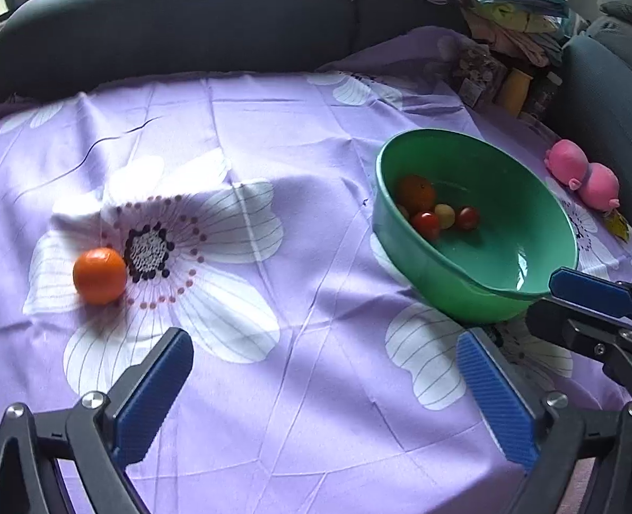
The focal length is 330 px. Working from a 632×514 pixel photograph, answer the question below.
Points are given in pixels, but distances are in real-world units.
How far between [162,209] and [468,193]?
31.9cm

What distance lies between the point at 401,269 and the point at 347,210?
2.81 inches

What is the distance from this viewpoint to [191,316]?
231 mm

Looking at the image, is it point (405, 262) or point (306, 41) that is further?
point (306, 41)

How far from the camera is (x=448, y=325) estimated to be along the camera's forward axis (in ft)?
0.701

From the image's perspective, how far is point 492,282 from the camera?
284 mm

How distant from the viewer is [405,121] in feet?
1.349

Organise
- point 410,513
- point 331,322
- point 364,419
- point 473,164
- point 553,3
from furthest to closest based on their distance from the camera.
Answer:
point 553,3 > point 473,164 > point 331,322 > point 364,419 > point 410,513

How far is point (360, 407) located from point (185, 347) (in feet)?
0.427

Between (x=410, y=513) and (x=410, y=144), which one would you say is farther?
(x=410, y=144)

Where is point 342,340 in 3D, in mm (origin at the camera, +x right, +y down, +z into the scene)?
(18, 60, 227)

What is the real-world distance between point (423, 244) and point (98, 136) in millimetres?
377

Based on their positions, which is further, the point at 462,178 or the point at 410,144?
the point at 462,178

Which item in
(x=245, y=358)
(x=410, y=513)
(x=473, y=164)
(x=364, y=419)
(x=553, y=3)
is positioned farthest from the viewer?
(x=553, y=3)

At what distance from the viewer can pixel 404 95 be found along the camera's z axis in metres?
0.476

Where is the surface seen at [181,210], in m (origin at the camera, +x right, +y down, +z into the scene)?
(-0.115, -0.038, 0.260)

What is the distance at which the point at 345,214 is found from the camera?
27.5 cm

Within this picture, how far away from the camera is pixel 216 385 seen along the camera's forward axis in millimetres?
197

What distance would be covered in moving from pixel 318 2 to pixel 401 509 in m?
0.706

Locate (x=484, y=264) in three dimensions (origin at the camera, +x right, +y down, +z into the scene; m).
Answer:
(0.171, 0.009, 0.299)

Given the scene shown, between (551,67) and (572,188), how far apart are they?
383 millimetres

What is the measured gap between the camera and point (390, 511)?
138 millimetres

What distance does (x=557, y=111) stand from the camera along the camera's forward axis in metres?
0.574
